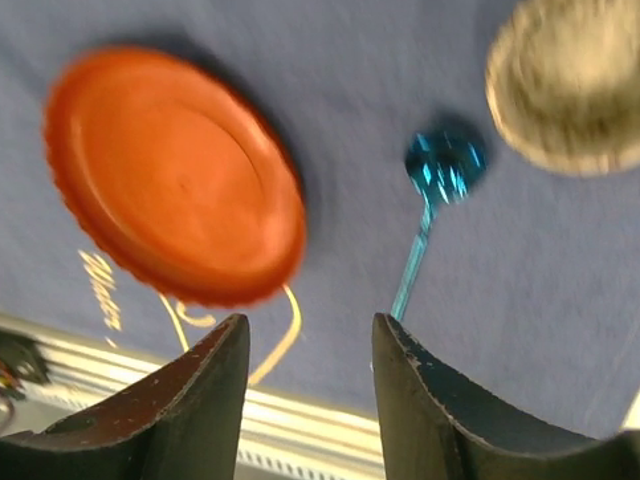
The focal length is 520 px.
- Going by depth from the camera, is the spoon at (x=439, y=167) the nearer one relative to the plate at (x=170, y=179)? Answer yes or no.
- yes
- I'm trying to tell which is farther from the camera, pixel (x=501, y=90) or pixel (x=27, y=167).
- pixel (x=27, y=167)
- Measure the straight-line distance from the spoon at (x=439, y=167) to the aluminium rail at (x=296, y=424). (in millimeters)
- approx. 307 mm
